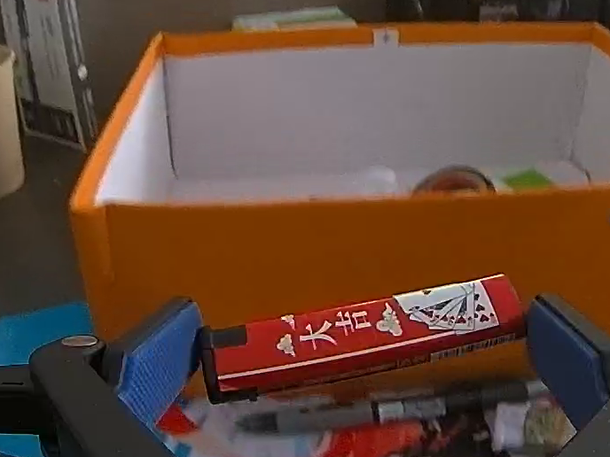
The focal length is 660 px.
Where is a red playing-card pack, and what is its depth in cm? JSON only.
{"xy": [362, 336], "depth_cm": 13.9}
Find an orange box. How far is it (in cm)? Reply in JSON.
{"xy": [410, 243], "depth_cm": 23.5}
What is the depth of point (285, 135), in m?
0.425
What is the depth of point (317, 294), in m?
0.241
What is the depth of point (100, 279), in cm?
23.1
